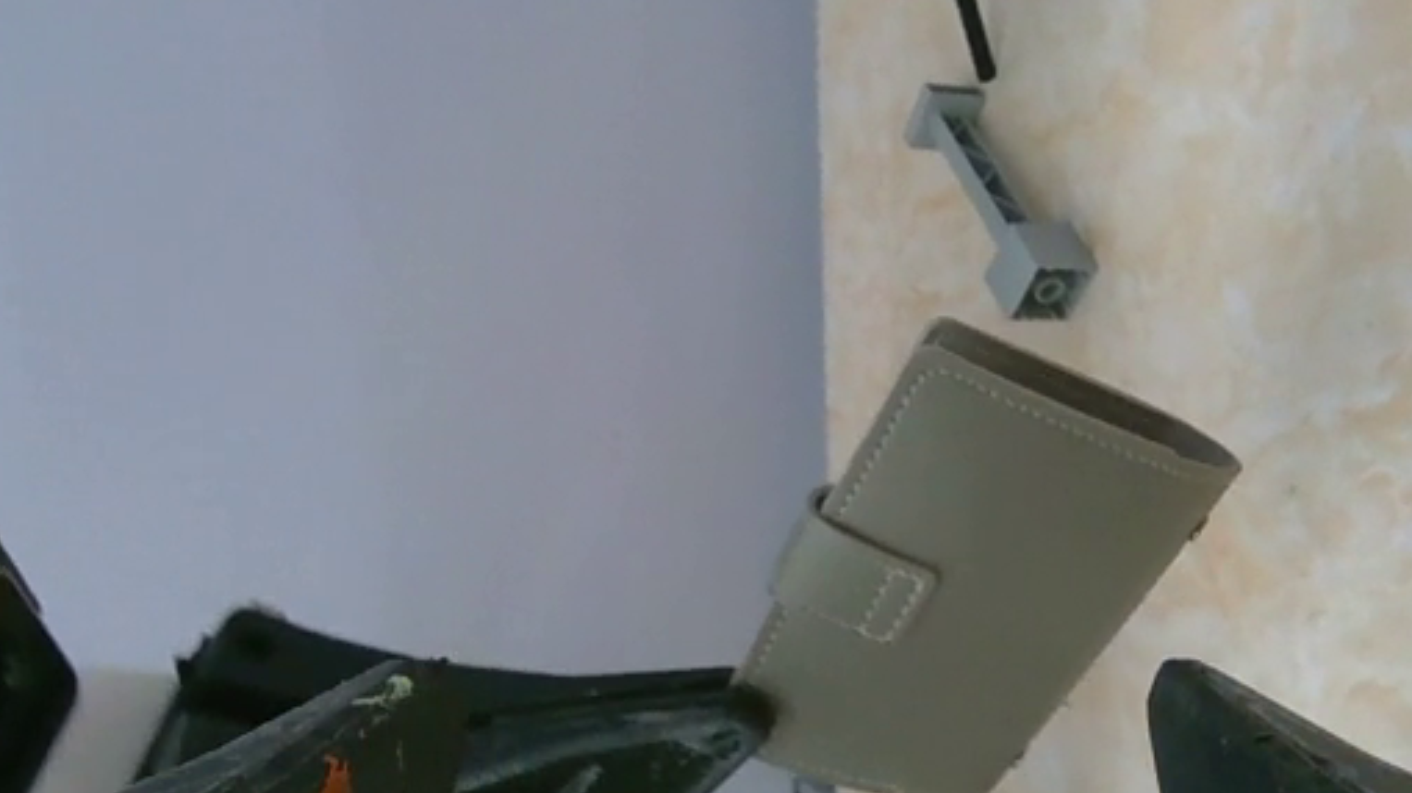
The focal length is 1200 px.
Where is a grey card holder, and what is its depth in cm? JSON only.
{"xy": [1000, 528], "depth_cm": 23.1}
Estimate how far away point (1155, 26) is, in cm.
47.0
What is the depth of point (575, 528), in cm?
76.9
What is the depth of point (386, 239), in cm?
70.4
